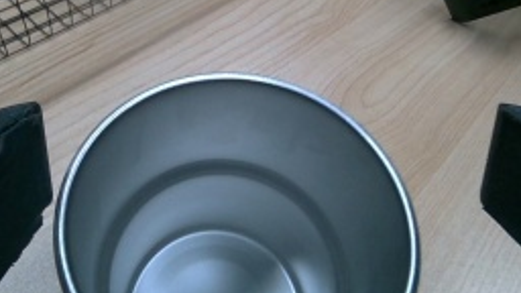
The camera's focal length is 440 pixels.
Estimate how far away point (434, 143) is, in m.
0.22
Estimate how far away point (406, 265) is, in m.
0.09
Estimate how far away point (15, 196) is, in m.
0.07
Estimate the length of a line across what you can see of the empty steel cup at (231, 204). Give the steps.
Actual size ≈ 7.5 cm
Endpoints: (58, 204), (410, 204)
Apparent size = 410 - 58 = 352 px
